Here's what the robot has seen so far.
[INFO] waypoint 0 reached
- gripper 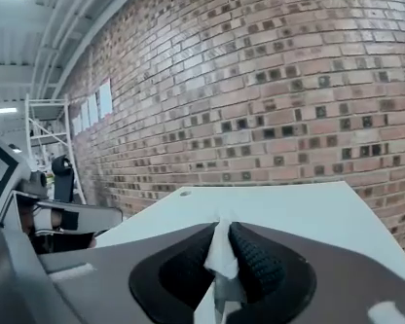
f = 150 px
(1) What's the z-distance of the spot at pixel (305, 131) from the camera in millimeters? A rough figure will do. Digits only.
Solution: 486
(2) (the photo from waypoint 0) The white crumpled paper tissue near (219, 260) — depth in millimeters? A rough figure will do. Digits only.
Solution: 85
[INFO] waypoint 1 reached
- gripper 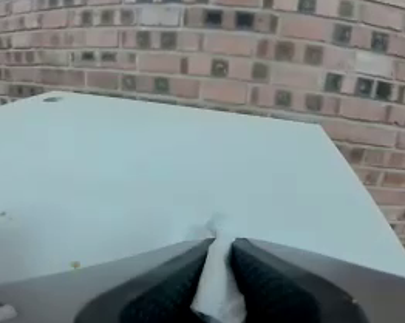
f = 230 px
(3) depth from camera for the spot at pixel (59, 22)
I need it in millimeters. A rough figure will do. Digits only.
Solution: 588
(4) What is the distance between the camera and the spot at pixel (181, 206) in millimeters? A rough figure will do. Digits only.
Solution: 244
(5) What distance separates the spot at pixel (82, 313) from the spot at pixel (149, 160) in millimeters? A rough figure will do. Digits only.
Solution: 285
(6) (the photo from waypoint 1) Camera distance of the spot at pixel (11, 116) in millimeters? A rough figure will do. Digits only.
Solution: 441
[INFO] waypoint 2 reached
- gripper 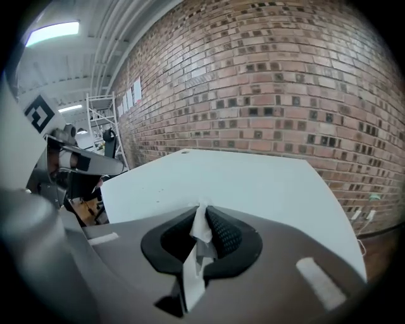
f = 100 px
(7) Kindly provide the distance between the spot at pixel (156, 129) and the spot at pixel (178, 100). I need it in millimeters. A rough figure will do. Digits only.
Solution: 403
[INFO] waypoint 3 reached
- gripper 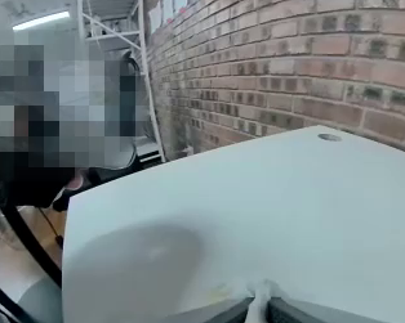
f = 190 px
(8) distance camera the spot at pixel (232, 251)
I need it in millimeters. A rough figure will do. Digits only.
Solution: 148
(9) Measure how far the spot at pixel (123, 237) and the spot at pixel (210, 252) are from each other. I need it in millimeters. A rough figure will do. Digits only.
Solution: 97
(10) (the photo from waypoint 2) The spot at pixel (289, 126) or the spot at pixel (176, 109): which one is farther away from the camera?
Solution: spot at pixel (176, 109)
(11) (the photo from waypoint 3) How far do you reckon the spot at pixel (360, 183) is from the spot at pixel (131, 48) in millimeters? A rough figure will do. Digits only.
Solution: 2584
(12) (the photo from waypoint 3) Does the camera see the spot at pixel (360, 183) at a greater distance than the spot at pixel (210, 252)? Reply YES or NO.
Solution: YES
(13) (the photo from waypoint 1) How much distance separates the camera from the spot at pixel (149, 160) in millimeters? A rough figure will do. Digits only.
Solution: 328
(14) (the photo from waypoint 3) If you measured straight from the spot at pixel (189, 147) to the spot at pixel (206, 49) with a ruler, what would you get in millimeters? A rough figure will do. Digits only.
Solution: 774
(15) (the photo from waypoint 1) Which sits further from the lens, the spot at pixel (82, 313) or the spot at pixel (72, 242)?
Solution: spot at pixel (72, 242)
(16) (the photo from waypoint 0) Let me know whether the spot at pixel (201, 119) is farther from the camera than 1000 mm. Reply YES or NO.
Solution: NO
